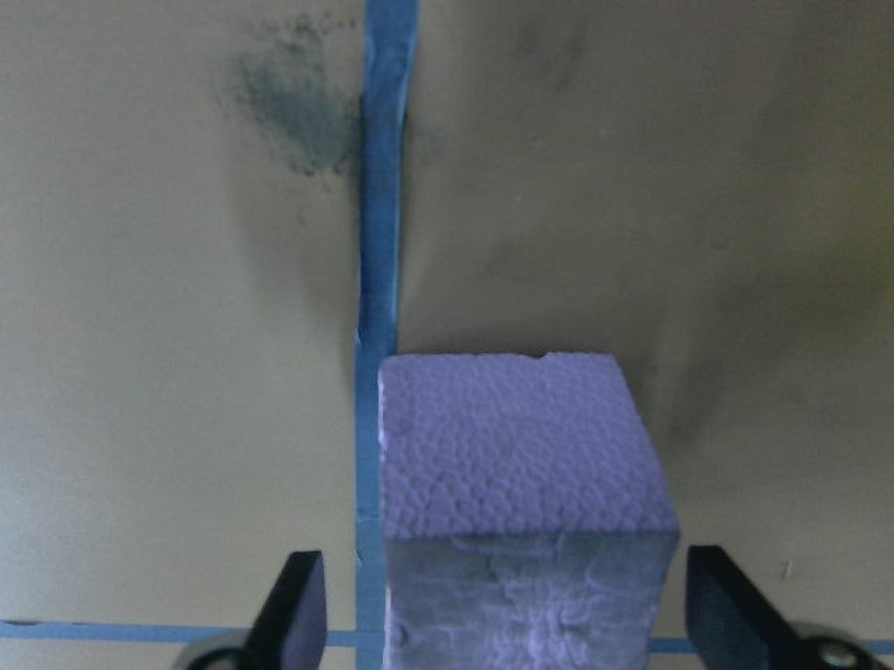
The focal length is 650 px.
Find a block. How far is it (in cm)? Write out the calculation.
Location: (528, 522)
Edge pixels: (381, 513), (671, 510)
Span in the image = √((671 − 381)² + (513 − 510)²) = 290 px
Physical span ≈ 5.4 cm
Depth = focal length × physical span ÷ span in the image = 650 × 5.4 ÷ 290 = 12.1 cm
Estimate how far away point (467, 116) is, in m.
0.134
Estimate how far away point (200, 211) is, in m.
0.143
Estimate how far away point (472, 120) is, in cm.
13.4
